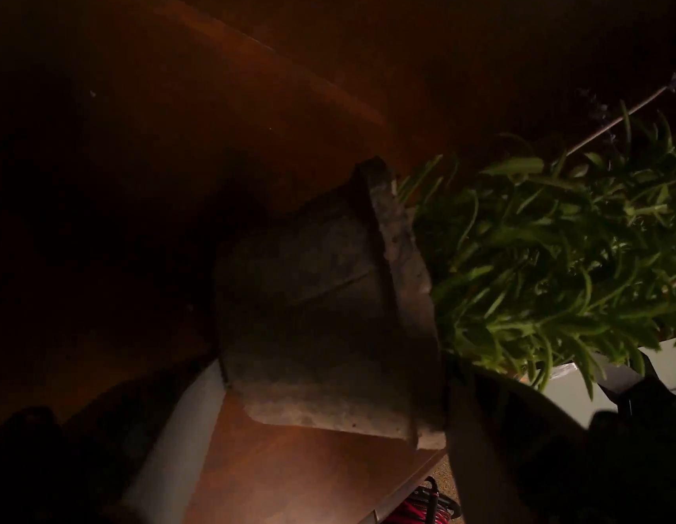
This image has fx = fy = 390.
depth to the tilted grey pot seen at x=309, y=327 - 10 centimeters
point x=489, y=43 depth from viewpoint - 29 centimeters
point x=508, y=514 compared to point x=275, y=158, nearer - Point x=508, y=514
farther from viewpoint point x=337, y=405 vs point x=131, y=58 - Point x=131, y=58
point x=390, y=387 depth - 10 centimeters
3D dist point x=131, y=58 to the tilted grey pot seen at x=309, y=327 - 15 centimeters
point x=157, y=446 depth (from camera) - 8 centimeters
